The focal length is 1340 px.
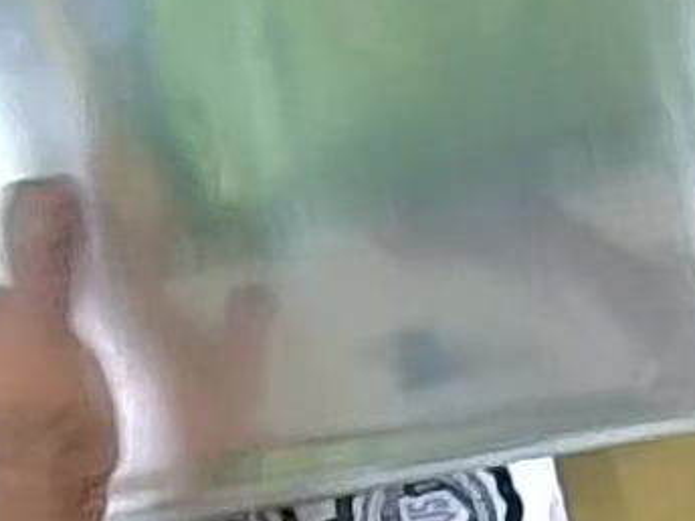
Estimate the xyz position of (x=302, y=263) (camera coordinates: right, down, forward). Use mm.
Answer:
(-26, 2, 742)

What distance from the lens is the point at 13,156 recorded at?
2.235ft

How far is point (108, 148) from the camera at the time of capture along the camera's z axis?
27.48 inches

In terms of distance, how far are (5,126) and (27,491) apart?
1.242 ft

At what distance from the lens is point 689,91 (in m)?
0.489

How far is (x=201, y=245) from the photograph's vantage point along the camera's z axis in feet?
2.372

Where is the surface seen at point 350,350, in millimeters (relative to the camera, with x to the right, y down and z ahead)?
(1, 50, 750)

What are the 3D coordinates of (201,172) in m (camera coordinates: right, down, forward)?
(-0.079, -0.047, 0.715)

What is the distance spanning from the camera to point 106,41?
0.682 m

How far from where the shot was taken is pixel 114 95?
69.3 cm

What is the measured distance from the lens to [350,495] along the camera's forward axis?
0.484 meters

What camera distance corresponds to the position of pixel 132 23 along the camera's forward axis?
684mm

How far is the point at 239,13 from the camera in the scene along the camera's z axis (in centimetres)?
69.9

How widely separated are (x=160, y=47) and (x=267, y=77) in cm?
6.1
